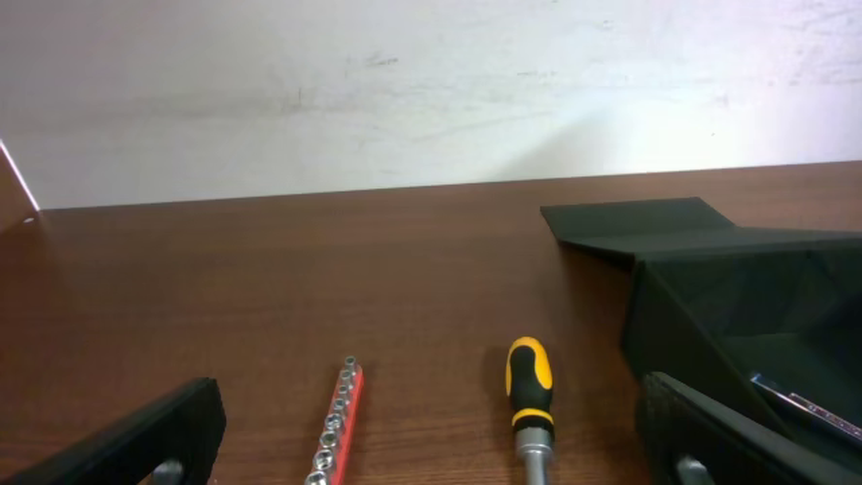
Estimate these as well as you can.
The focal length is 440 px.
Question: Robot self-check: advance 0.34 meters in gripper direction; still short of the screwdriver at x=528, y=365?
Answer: No

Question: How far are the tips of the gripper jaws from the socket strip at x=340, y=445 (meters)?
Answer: About 0.189 meters from the socket strip at x=340, y=445.

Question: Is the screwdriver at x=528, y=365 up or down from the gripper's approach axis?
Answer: It's down.

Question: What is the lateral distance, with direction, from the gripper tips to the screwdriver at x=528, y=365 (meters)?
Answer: Roughly 0.064 meters right for the screwdriver at x=528, y=365.

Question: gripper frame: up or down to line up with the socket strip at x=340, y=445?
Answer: It's down.

